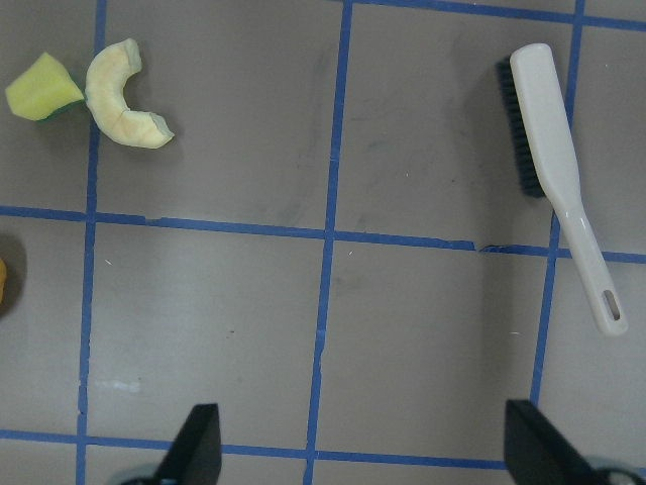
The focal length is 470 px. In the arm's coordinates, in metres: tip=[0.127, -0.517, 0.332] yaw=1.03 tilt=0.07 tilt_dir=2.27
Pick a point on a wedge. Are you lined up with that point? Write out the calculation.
Wedge: at (43, 88)
Going straight down, the gripper lands at: (330, 291)
Gap right in the picture ≈ -0.269 m
Gap up in the picture ≈ 0.201 m
Picture right, in the arm's axes = (cos(yaw), sin(yaw)) = (cos(1.03), sin(1.03)) = (0.515, 0.857)
Picture up, in the arm's axes = (-sin(yaw), cos(yaw)) = (-0.857, 0.515)
Move = gap right × picture right + gap up × picture up = -0.269 × (0.515, 0.857) + 0.201 × (-0.857, 0.515) = (-0.311, -0.127) m
Target = tip + move = (0.127, -0.517) + (-0.311, -0.127) = (-0.184, -0.644) m
Distance to move = √((-0.311)² + (-0.127)²) = 0.336 m
Lined up (within 0.02 m)? 0.336 ≥ 0.02, so no
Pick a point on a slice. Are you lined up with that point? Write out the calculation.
Slice: at (105, 95)
Going straight down, the gripper lands at: (330, 291)
Gap right in the picture ≈ -0.214 m
Gap up in the picture ≈ 0.195 m
Picture right, in the arm's axes = (cos(yaw), sin(yaw)) = (cos(1.03), sin(1.03)) = (0.515, 0.857)
Picture up, in the arm's axes = (-sin(yaw), cos(yaw)) = (-0.857, 0.515)
Move = gap right × picture right + gap up × picture up = -0.214 × (0.515, 0.857) + 0.195 × (-0.857, 0.515) = (-0.277, -0.083) m
Target = tip + move = (0.127, -0.517) + (-0.277, -0.083) = (-0.150, -0.600) m
Distance to move = √((-0.277)² + (-0.083)²) = 0.289 m
Lined up (within 0.02 m)? 0.289 ≥ 0.02, so no
